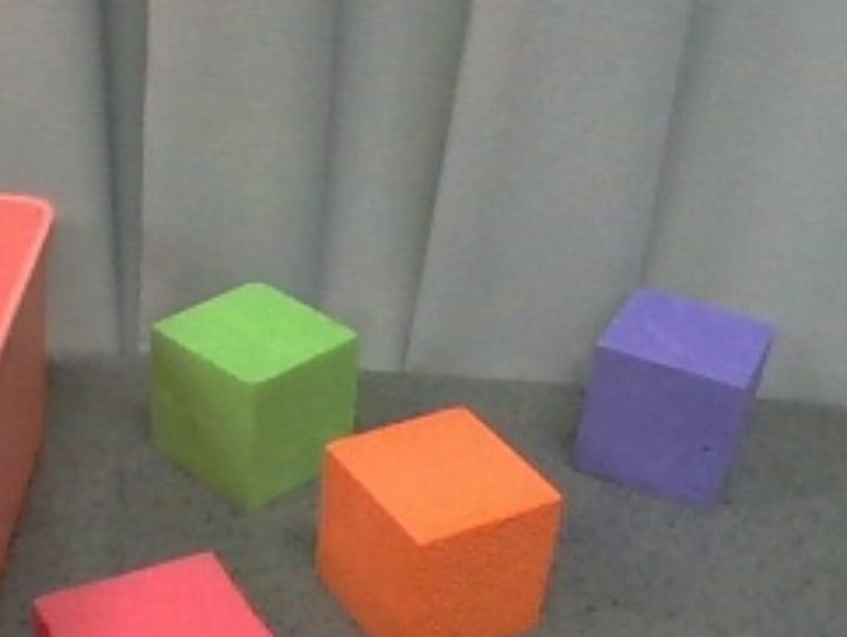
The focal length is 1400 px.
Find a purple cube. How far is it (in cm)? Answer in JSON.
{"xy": [673, 365], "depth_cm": 55.2}
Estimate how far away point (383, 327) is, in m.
0.661
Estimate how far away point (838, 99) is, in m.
0.573
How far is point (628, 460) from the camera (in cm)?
58.6
